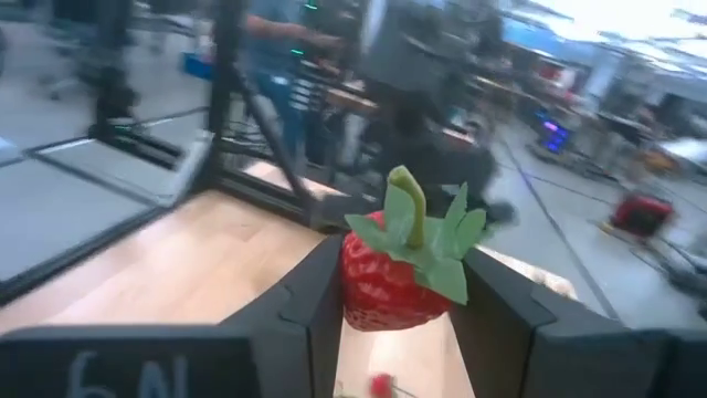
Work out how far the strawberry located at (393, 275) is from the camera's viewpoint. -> roughly 0.08 m
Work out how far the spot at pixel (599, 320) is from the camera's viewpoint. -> roughly 0.06 m
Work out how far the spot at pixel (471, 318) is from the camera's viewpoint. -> roughly 0.08 m
